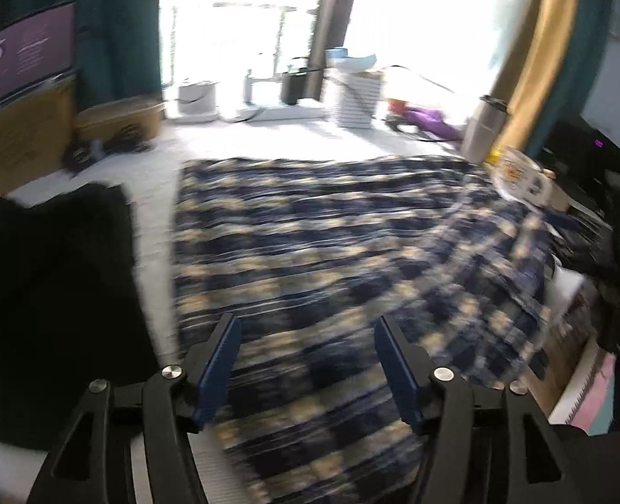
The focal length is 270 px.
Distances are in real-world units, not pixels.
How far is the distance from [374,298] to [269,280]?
82mm

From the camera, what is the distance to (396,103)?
572 mm

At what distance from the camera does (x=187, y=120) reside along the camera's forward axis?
41.5cm

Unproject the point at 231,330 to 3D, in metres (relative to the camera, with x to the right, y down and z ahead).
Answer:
(-0.034, 0.034, 0.108)

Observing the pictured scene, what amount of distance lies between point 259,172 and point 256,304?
18.4 cm

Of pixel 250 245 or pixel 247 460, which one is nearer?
pixel 247 460

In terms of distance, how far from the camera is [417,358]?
0.081 m

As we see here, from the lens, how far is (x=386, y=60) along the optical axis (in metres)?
0.603

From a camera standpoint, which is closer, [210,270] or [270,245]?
[210,270]

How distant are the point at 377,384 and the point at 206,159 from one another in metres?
0.313

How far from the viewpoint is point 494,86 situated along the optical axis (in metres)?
0.597

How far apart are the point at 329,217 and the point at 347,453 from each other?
0.701 feet

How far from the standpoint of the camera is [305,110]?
493mm

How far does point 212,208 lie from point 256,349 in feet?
0.495

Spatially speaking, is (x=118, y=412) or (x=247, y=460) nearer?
(x=118, y=412)

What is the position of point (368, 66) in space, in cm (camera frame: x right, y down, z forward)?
(11.3, -35.2, 41.2)

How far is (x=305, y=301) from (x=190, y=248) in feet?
0.352

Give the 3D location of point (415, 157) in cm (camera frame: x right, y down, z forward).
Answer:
(16.8, -14.9, 38.3)

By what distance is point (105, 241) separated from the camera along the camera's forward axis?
0.188 metres

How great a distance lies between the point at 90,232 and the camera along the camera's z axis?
0.188 meters

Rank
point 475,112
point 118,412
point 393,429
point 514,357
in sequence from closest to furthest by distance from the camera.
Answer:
point 118,412 < point 393,429 < point 514,357 < point 475,112

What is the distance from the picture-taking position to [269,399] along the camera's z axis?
5.67 inches

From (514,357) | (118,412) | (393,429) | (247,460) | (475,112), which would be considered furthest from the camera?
(475,112)
